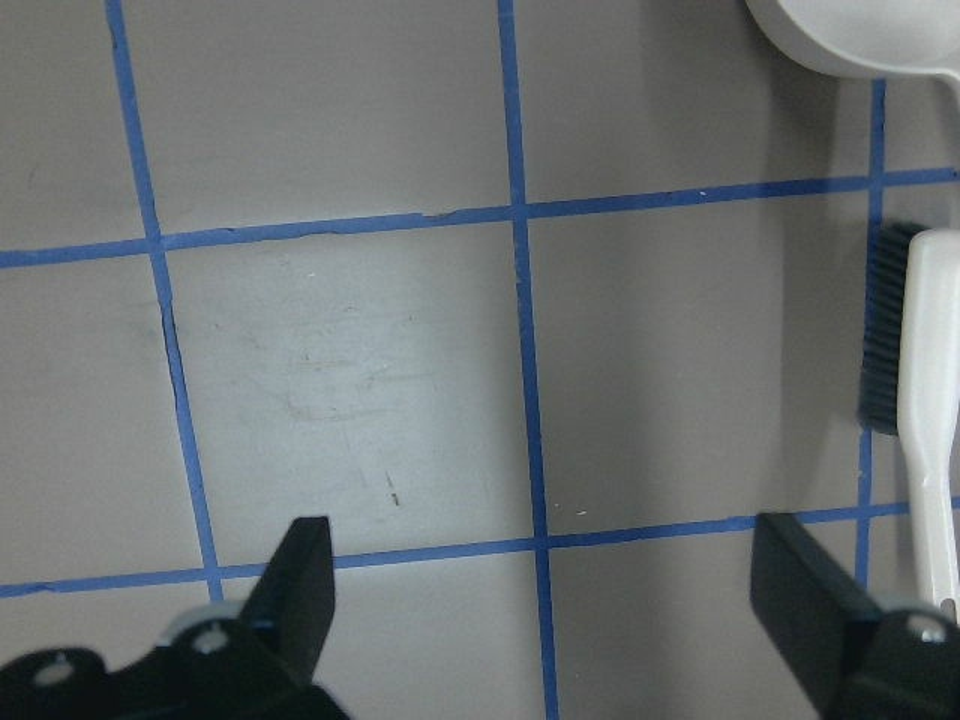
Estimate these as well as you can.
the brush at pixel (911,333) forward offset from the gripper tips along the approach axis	0.29m
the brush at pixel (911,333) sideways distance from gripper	right: 0.24m
